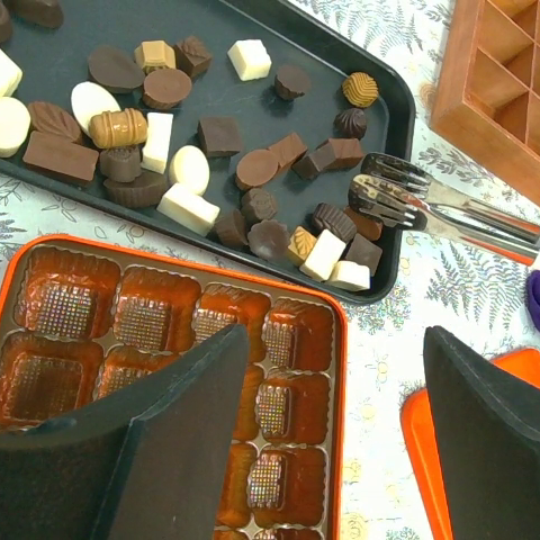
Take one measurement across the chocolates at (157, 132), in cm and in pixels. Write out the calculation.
Real size: about 4.0 cm
Endpoints: (152, 170), (160, 112)
Apparent size = sqrt((160 - 152)^2 + (170 - 112)^2) = 59 px
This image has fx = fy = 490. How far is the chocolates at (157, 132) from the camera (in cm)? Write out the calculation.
Distance = focal length * real size / apparent size = 490 * 4.0 / 59 = 33.2 cm
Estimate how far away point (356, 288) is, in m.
0.363
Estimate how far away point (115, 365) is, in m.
0.275
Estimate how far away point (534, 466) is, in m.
0.067
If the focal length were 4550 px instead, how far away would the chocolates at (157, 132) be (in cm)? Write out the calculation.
Distance = focal length * real size / apparent size = 4550 * 4.0 / 59 = 308.5 cm
